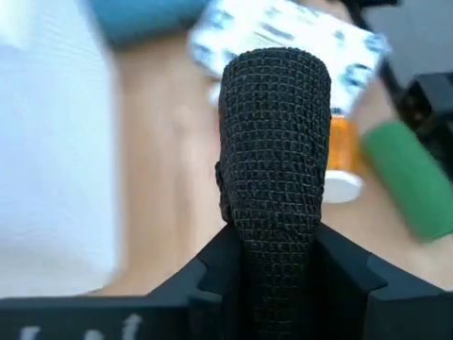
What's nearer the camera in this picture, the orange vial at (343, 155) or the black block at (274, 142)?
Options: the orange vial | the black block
the black block
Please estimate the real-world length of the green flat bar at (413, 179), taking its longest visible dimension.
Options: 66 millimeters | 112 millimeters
112 millimeters
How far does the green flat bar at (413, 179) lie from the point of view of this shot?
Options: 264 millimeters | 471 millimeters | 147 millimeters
264 millimeters
